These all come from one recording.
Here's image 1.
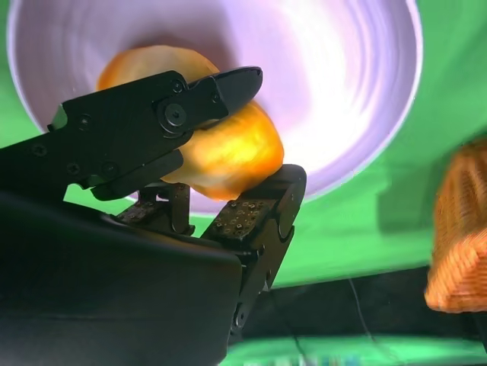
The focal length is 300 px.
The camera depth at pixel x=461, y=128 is 20.2 centimetres.
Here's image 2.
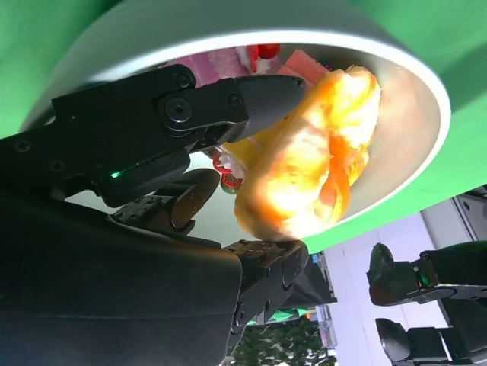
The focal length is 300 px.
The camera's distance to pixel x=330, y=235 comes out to 56.4 centimetres.
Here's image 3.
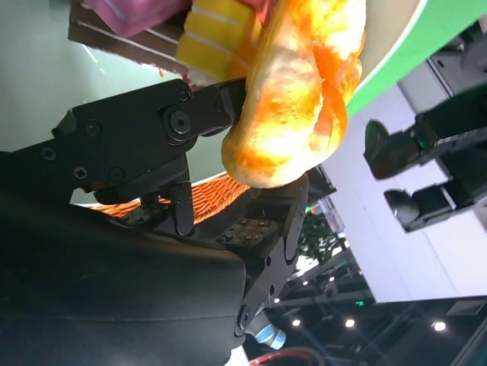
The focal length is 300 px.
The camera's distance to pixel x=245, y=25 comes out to 10.3 centimetres.
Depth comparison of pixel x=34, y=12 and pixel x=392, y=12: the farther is pixel x=34, y=12.
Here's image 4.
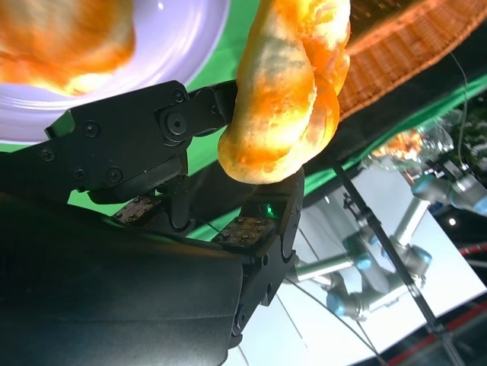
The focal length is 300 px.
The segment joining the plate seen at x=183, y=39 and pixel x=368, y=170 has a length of 163.6 centimetres.
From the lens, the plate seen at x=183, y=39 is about 22.3 centimetres away.
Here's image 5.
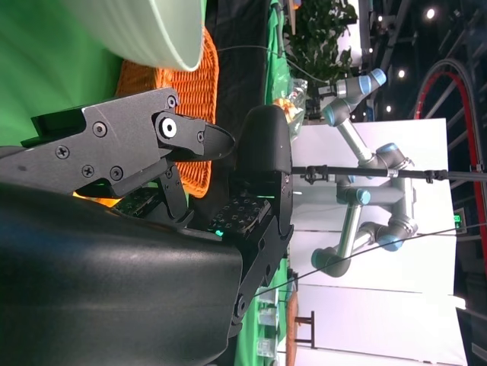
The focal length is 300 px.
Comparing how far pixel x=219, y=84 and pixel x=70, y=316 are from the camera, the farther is pixel x=219, y=84.
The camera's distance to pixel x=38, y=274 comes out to 5.7 centimetres.
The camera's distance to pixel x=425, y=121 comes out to 178.1 centimetres.
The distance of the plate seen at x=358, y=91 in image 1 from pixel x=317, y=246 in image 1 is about 22.1 centimetres.
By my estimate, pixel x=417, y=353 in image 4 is 315.0 centimetres from the camera.
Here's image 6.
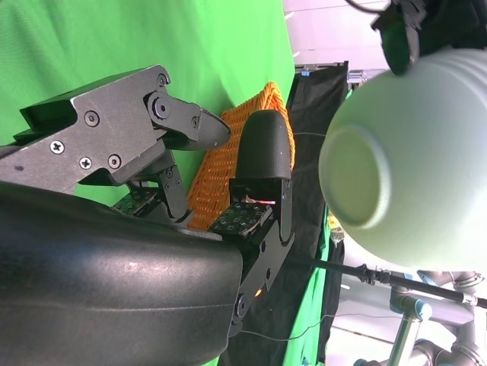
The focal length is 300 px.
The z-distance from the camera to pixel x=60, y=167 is 8.1 centimetres.
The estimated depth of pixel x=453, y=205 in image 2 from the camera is 195.5 centimetres.
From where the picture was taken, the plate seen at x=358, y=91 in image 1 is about 16.5 centimetres away.
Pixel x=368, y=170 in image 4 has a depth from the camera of 168.4 centimetres.
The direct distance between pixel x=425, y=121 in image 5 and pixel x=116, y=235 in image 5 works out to 207.7 centimetres.
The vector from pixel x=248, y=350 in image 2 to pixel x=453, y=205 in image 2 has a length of 266.8 centimetres.
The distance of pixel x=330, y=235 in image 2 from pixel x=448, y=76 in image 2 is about 37.9 centimetres.
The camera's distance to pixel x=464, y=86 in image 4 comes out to 83.8 centimetres.
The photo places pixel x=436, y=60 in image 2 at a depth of 21.7 centimetres.
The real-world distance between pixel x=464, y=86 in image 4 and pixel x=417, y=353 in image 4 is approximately 336.6 centimetres.
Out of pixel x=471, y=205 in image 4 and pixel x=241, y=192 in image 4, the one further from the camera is pixel x=471, y=205 in image 4.
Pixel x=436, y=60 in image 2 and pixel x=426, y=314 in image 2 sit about 201.7 centimetres from each other.
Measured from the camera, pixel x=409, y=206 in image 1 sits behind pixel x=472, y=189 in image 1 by 8.7 centimetres.
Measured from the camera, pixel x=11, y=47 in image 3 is 16.0 centimetres away.
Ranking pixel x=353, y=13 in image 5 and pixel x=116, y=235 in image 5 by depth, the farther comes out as pixel x=353, y=13 in image 5.
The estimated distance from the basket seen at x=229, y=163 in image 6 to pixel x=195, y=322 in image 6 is 29.2 centimetres.
